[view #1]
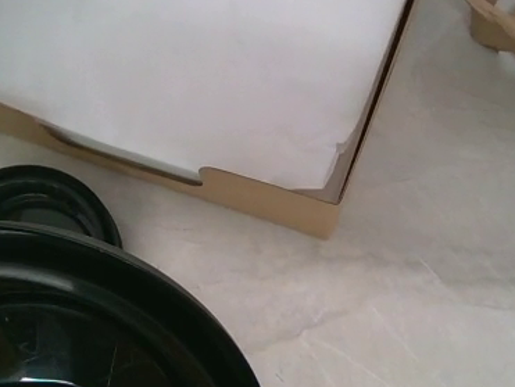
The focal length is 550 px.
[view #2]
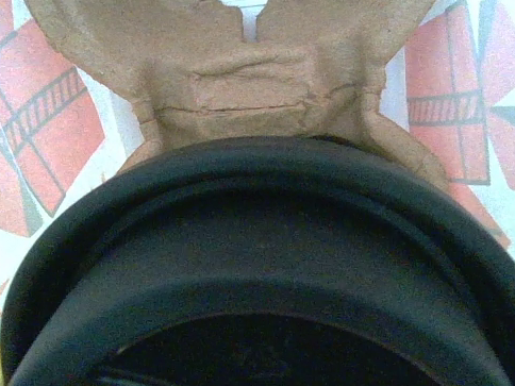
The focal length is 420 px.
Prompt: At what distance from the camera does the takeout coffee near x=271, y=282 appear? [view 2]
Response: It's about 52 millimeters away.

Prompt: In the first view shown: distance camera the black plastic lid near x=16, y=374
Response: It's about 97 millimeters away.

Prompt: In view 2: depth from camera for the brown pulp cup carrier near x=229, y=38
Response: Somewhere near 126 millimeters.

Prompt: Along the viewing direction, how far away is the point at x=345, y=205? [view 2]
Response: I'd say 70 millimeters.

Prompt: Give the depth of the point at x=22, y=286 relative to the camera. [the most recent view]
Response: About 71 millimeters.

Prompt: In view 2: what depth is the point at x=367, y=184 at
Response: Roughly 69 millimeters.

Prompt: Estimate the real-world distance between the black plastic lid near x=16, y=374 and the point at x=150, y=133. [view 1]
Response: My estimate is 171 millimeters.

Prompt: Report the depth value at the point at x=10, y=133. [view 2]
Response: It's 162 millimeters away.

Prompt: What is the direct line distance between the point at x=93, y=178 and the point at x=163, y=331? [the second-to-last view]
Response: Best guess: 226 millimeters.

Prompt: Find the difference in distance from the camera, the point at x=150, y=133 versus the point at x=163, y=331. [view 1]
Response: by 174 millimeters

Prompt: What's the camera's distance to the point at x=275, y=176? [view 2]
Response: Roughly 69 millimeters.

